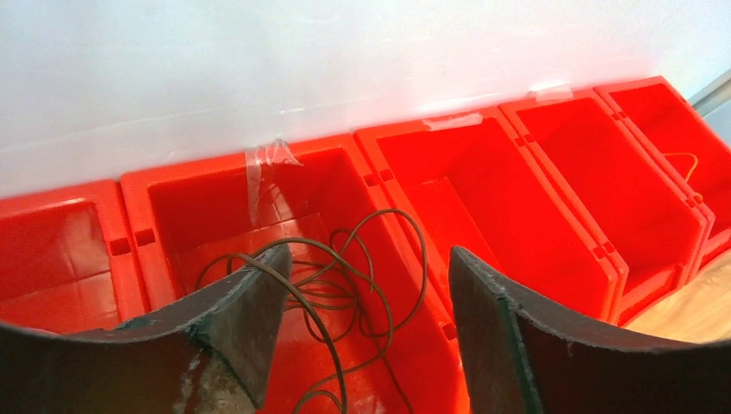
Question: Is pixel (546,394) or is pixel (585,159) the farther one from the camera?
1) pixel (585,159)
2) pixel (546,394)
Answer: 1) pixel (585,159)

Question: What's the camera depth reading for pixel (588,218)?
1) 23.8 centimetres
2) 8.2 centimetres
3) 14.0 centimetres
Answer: 1) 23.8 centimetres

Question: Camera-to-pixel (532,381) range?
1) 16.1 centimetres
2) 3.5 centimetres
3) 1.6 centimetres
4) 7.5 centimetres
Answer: 4) 7.5 centimetres

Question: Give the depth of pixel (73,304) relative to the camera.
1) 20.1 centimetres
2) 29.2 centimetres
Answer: 1) 20.1 centimetres

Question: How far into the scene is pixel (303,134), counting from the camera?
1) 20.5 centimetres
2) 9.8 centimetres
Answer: 1) 20.5 centimetres

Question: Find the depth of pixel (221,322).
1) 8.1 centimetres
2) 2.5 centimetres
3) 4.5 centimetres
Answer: 1) 8.1 centimetres

